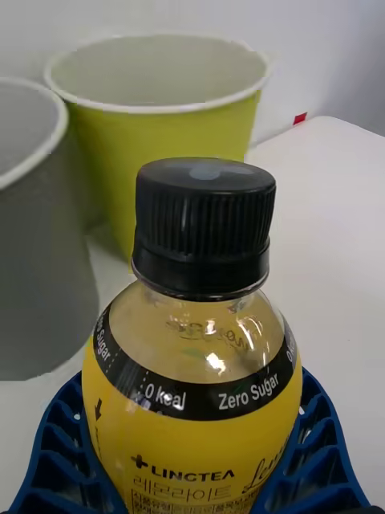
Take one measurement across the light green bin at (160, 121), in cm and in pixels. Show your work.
Physical span ≈ 16.7 cm
Edge pixels: (87, 160), (262, 85)
Apparent span = √((262 − 87)² + (160 − 85)²) = 190 px
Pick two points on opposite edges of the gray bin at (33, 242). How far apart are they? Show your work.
Physical span ≈ 26.5 cm
Edge pixels: (49, 91), (49, 371)
Apparent span = 371 − 91 = 280 px
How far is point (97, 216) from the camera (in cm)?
47.7
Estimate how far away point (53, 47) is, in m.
0.320
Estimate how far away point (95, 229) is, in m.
0.472
